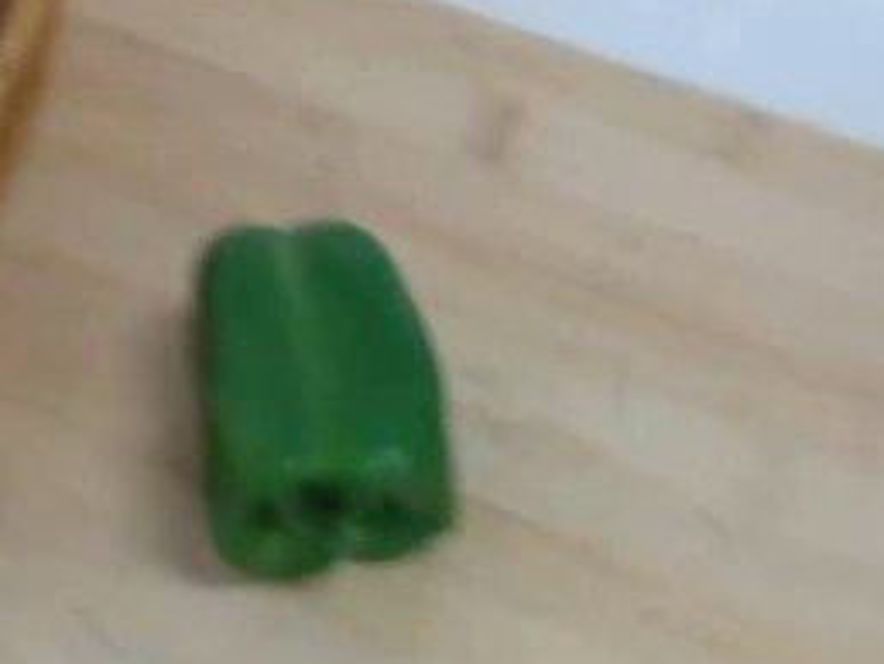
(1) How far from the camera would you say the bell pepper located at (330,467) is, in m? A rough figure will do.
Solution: Its depth is about 0.49 m.
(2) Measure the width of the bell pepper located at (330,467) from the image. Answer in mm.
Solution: Maybe 57 mm.
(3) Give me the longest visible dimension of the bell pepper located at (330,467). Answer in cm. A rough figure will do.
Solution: I'd guess 8 cm.
